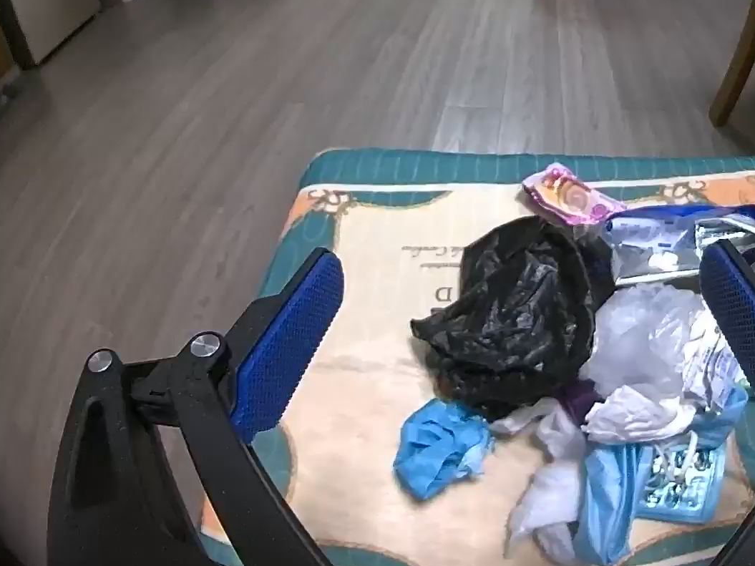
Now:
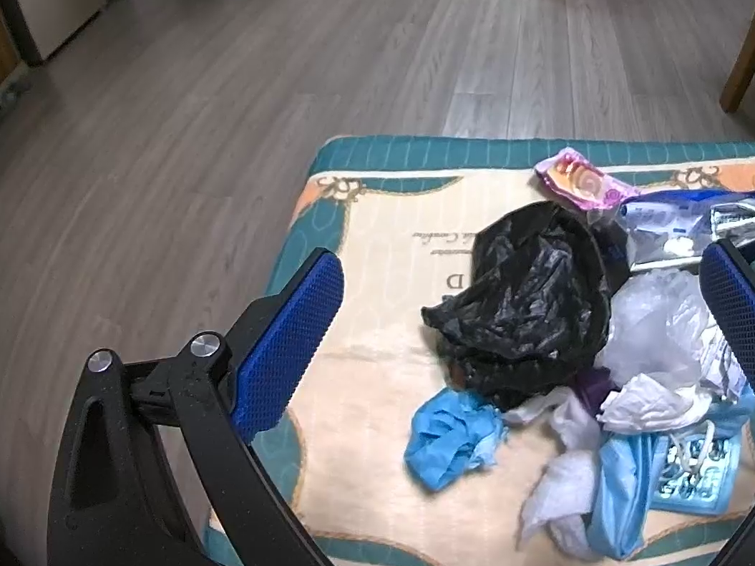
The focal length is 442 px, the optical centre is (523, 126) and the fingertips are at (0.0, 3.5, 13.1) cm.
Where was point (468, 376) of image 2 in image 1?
[456, 387]
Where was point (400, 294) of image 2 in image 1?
[388, 306]
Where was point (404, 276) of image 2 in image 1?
[393, 289]
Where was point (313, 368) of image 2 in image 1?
[309, 371]
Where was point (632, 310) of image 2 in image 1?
[617, 323]
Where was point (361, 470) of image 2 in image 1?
[349, 478]
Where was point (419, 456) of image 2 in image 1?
[407, 465]
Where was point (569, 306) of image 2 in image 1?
[555, 319]
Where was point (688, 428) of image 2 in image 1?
[673, 438]
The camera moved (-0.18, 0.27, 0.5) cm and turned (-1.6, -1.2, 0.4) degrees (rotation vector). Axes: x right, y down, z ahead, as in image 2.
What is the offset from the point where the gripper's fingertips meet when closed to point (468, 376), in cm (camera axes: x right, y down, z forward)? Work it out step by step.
Same point in image 1: (456, 387)
Lens distortion: too large to triangulate
Estimated depth ~ 22.5 cm
Right of the camera ~ -3.2 cm
Down from the camera ~ 14.5 cm
From the fingertips = (right, down, depth) - fingertips = (-3.2, 14.5, 22.5) - (0.0, 3.5, 13.1) = (-3.2, 11.0, 9.4) cm
If I closed now, would that point be between the fingertips? no
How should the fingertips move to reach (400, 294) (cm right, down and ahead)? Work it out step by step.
Same point in image 1: (388, 306)
Lens distortion: too large to triangulate
Estimated depth ~ 29.8 cm
Right of the camera ~ -9.1 cm
Down from the camera ~ 12.3 cm
From the fingertips = (right, down, depth) - fingertips = (-9.1, 12.3, 29.8) - (0.0, 3.5, 13.1) = (-9.1, 8.8, 16.7) cm
If I closed now, would that point be between the fingertips? no
